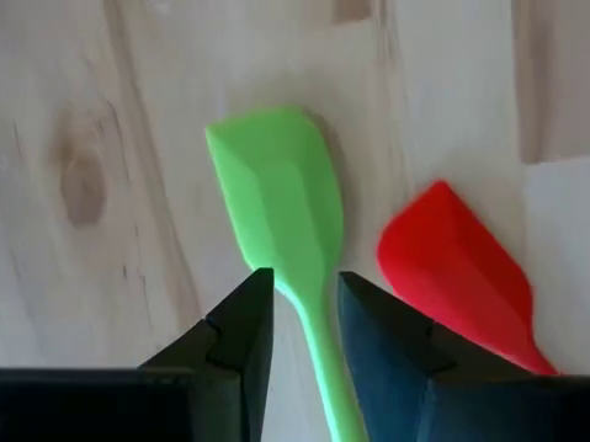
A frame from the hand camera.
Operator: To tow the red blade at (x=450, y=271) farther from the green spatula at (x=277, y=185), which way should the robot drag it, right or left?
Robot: Right.
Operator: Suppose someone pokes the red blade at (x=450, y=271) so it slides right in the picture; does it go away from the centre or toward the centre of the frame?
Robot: Away from the centre.
